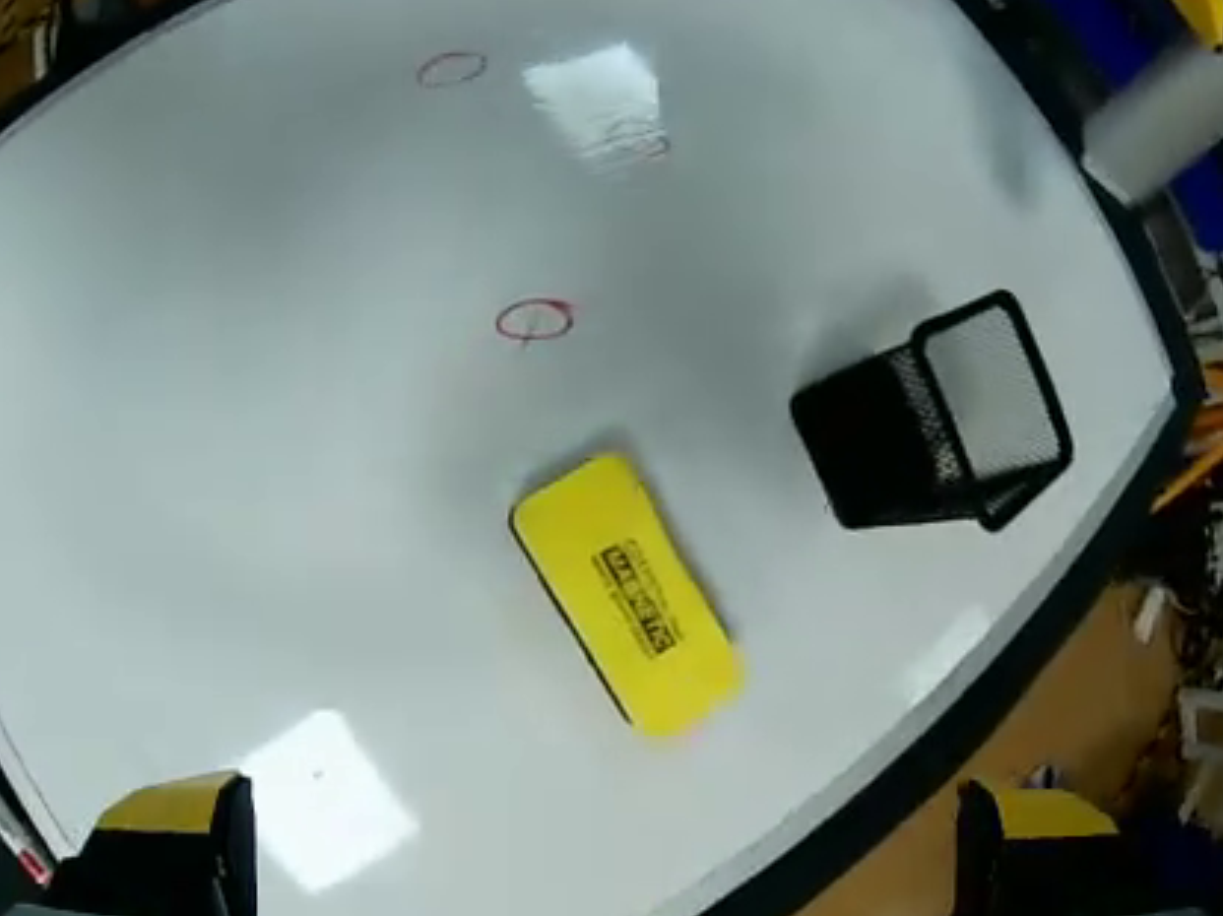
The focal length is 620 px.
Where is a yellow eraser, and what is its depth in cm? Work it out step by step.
Pixel: (595, 536)
Opposite edges: (562, 479), (700, 717)
Apparent size = √((700 - 562)² + (717 - 479)²) = 275 px
True size ≈ 10.7 cm
Depth = focal length × true size / apparent size = 620 × 10.7 / 275 = 24.1 cm
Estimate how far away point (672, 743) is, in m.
0.263
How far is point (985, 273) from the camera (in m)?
0.331
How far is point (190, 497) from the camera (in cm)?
22.0
